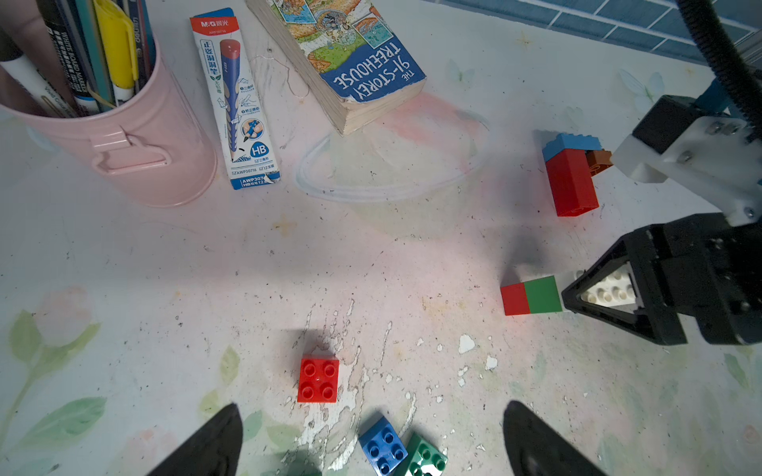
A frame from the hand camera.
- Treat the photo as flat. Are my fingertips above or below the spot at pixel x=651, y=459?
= Above
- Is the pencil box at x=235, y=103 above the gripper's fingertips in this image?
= Yes
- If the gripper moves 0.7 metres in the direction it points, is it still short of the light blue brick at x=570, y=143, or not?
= No
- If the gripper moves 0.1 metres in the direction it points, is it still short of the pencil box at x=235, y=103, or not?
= Yes
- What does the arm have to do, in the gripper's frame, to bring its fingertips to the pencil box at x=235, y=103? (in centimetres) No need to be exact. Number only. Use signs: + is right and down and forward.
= (-14, -9, +25)
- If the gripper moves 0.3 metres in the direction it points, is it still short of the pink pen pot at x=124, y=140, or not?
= No
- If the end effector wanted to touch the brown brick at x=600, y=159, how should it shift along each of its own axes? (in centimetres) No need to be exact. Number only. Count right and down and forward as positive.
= (+31, -3, +31)
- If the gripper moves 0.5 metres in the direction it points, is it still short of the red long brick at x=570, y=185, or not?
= No
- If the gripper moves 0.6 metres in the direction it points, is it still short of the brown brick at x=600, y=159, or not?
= No
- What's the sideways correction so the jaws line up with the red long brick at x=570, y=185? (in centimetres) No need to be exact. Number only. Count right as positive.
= +25
